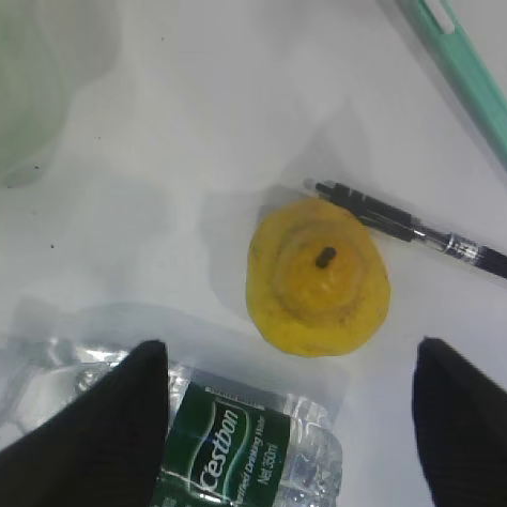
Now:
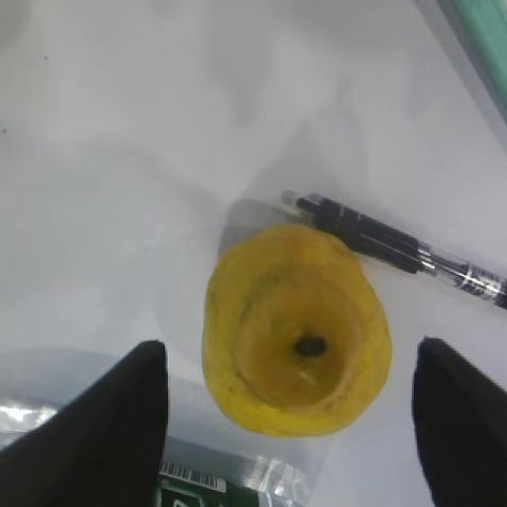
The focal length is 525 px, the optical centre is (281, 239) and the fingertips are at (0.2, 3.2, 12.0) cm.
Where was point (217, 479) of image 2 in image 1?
[257, 403]
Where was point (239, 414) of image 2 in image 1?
[275, 333]
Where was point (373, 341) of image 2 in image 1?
[374, 276]
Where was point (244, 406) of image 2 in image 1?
[279, 325]
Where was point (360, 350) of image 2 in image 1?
[364, 279]
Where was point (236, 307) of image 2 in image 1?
[273, 252]
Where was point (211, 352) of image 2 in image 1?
[254, 289]
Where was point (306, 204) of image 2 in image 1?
[322, 187]
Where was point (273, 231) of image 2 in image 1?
[298, 201]
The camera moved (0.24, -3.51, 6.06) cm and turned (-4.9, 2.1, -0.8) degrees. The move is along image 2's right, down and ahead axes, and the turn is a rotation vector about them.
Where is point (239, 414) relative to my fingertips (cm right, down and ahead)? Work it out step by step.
In image 1: (275, 333)
Lens distortion: small
With the camera's turn undone = (275, 333) rotated by (4.9, -2.1, 0.8) degrees = (255, 287)
Disparity in y = 287 − 414 = -127 px
Pixels from centre = 287 − 239 = 48 px
Depth = (focal length × move down − pixels from centre × move ahead) ÷ disparity = (525 × (-3.51) − 48 × 6.06) ÷ (-127) = (-1842.75 − 290.88) ÷ (-127) = -2133.63 ÷ (-127) = 16.8 cm
Right of the camera = (x − centre x) × depth ÷ focal length = (239 − 281) × 16.8 ÷ 525 = -1.3 cm
Down from the camera = (y − centre y) × depth ÷ focal length = (414 − 239) × 16.8 ÷ 525 = 5.6 cm
From the fingertips = (right, down, depth) − fingertips = (-1.3, 5.6, 16.8) − (0.2, 3.2, 12.0) = (-1.5, 2.4, 4.8) cm
Between the fingers? no
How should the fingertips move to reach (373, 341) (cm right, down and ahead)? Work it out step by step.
In image 1: (374, 276)
Lens distortion: small
With the camera's turn undone = (374, 276) rotated by (4.9, -2.1, 0.8) degrees = (354, 232)
Disparity in y = 232 − 341 = -109 px
Pixels from centre = 232 − 239 = -7 px
Depth = (focal length × move down − pixels from centre × move ahead) ÷ disparity = (525 × (-3.51) − (-7) × 6.06) ÷ (-109) = (-1842.75 − (-42.42)) ÷ (-109) = -1800.33 ÷ (-109) = 16.5 cm
Right of the camera = (x − centre x) × depth ÷ focal length = (373 − 281) × 16.5 ÷ 525 = 2.9 cm
Down from the camera = (y − centre y) × depth ÷ focal length = (341 − 239) × 16.5 ÷ 525 = 3.2 cm
From the fingertips = (right, down, depth) − fingertips = (2.9, 3.2, 16.5) − (0.2, 3.2, 12.0) = (2.7, 0.0, 4.5) cm
Between the fingers? no
